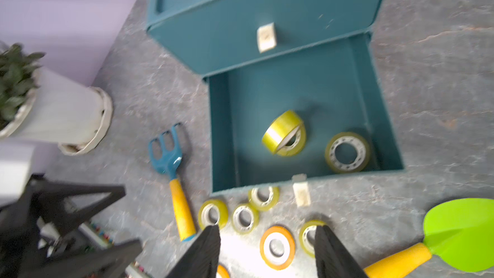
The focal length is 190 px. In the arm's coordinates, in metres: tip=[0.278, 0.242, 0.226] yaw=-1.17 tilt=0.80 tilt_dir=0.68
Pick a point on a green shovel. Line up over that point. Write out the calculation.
Green shovel: pixel (475, 230)
Where the gripper would land: (303, 207)
Gap right in the picture ≈ 0.205 m
Gap up in the picture ≈ -0.019 m
Picture right, in the arm's axes = (cos(yaw), sin(yaw)) = (cos(-1.17), sin(-1.17)) = (0.390, -0.921)
Picture up, in the arm's axes = (-sin(yaw), cos(yaw)) = (0.921, 0.390)
Move = gap right × picture right + gap up × picture up = 0.205 × (0.390, -0.921) + (-0.019) × (0.921, 0.390) = (0.062, -0.196) m
New position = tip + move = (0.278, 0.242) + (0.062, -0.196) = (0.340, 0.046) m
Length of the move = √(0.062² + (-0.196)²) = 0.206 m
Already lined up (within 0.02 m)? 0.206 ≥ 0.02, so no
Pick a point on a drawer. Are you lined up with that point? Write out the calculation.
Drawer: pixel (208, 8)
Where the gripper would land: (303, 207)
Gap right in the picture ≈ -0.043 m
Gap up in the picture ≈ 0.142 m
Picture right, in the arm's axes = (cos(yaw), sin(yaw)) = (cos(-1.17), sin(-1.17)) = (0.390, -0.921)
Picture up, in the arm's axes = (-sin(yaw), cos(yaw)) = (0.921, 0.390)
Move = gap right × picture right + gap up × picture up = -0.043 × (0.390, -0.921) + 0.142 × (0.921, 0.390) = (0.114, 0.095) m
New position = tip + move = (0.278, 0.242) + (0.114, 0.095) = (0.392, 0.337) m
Length of the move = √(0.114² + 0.095²) = 0.148 m
Lined up (within 0.02 m)? 0.148 ≥ 0.02, so no
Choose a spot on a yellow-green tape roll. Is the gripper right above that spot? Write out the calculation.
Yellow-green tape roll: pixel (346, 138)
Where the gripper would land: (303, 207)
Gap right in the picture ≈ 0.060 m
Gap up in the picture ≈ 0.078 m
Picture right, in the arm's axes = (cos(yaw), sin(yaw)) = (cos(-1.17), sin(-1.17)) = (0.390, -0.921)
Picture up, in the arm's axes = (-sin(yaw), cos(yaw)) = (0.921, 0.390)
Move = gap right × picture right + gap up × picture up = 0.060 × (0.390, -0.921) + 0.078 × (0.921, 0.390) = (0.095, -0.025) m
New position = tip + move = (0.278, 0.242) + (0.095, -0.025) = (0.373, 0.217) m
Length of the move = √(0.095² + (-0.025)²) = 0.098 m
Lined up (within 0.02 m)? 0.098 ≥ 0.02, so no
